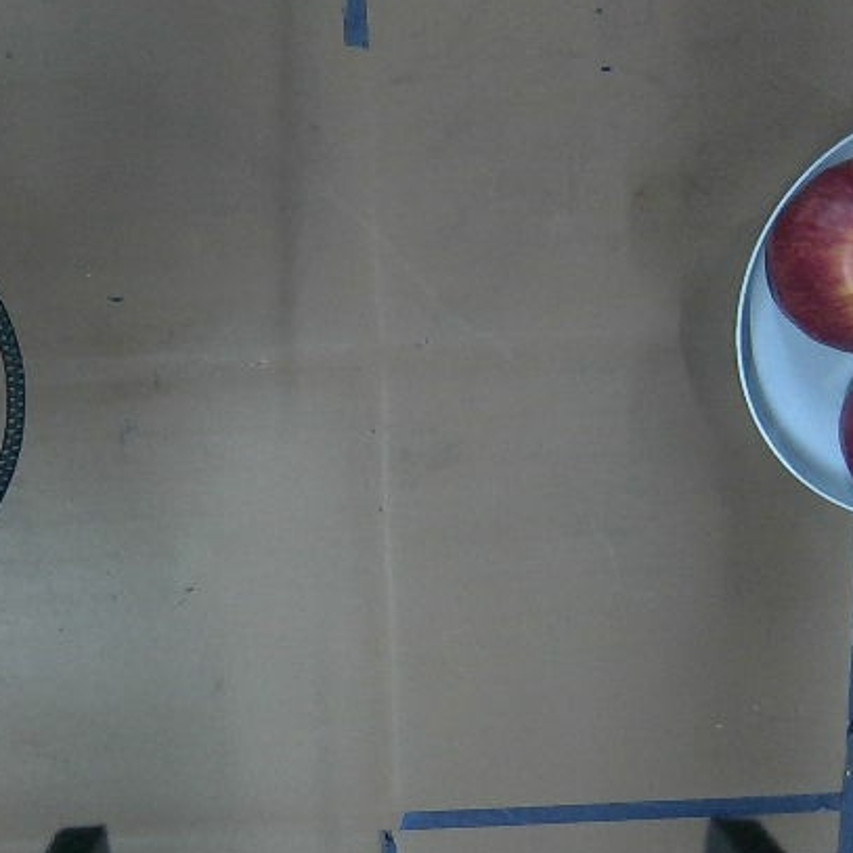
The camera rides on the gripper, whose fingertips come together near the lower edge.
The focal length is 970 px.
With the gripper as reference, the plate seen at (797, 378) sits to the right.
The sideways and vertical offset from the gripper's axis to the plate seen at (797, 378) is 7.7 in to the right and 3.2 in up.
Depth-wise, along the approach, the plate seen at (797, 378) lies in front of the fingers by 11.4 in.
